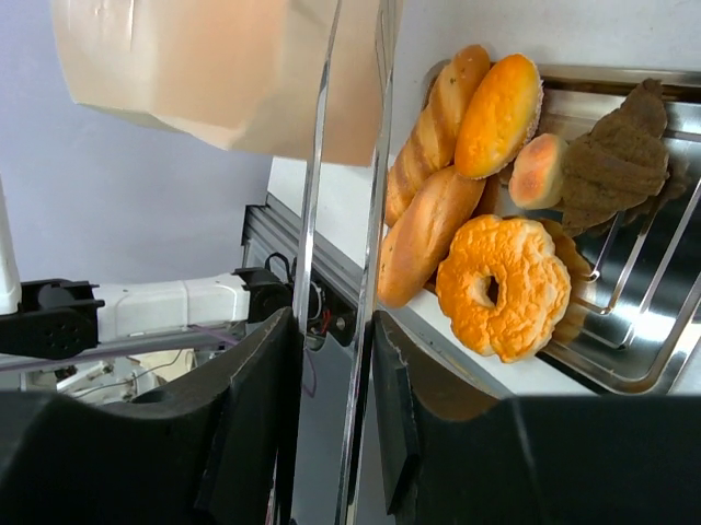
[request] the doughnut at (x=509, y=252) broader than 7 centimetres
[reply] Yep.
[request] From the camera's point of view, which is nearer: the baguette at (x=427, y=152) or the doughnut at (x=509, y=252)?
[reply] The doughnut.
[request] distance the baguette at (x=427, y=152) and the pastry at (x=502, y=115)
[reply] Approx. 10.0 centimetres.
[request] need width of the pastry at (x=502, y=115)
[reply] Approx. 6.4 centimetres.
